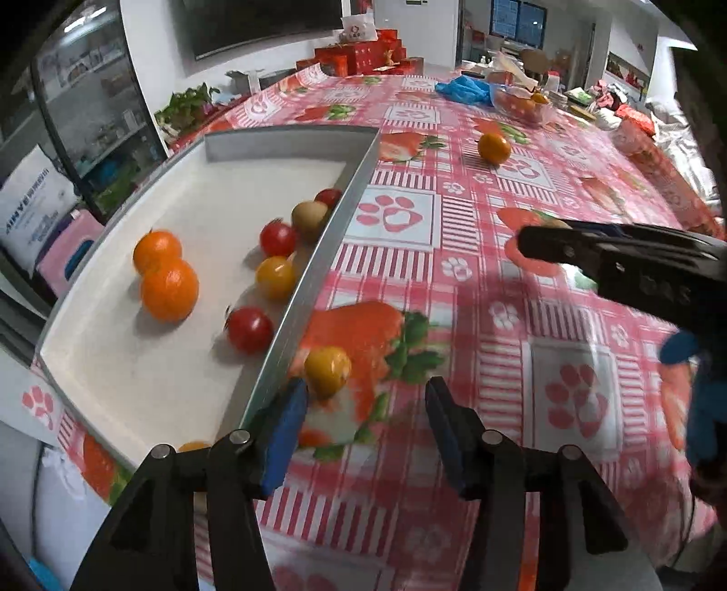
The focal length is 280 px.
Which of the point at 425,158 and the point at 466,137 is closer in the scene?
the point at 425,158

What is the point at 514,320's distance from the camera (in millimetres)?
145

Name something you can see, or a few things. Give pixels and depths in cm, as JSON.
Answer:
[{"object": "brown fruit", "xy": [309, 220], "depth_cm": 16.2}, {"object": "tablecloth", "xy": [500, 345], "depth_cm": 13.8}, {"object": "yellow tomato", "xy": [275, 277], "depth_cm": 14.1}]

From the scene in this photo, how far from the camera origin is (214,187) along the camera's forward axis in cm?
22.9

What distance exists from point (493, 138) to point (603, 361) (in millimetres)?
224

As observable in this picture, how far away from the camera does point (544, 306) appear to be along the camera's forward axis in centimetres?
15.0

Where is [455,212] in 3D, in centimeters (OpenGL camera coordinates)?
(6.7, 7.4, -19.6)

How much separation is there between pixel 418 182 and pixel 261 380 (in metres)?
0.201

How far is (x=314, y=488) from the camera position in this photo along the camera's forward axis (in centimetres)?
10.5

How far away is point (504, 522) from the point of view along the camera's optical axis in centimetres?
4.3

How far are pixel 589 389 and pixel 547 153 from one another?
318 mm

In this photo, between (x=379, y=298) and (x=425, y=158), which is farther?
(x=425, y=158)

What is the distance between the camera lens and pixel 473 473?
0.065m

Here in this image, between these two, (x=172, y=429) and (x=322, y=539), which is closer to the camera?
(x=322, y=539)

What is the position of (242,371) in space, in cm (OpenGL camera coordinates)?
(-6.3, -3.1, -13.1)

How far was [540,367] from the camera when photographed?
0.130m

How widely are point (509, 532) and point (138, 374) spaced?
192 mm

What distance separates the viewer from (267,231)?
0.521 ft
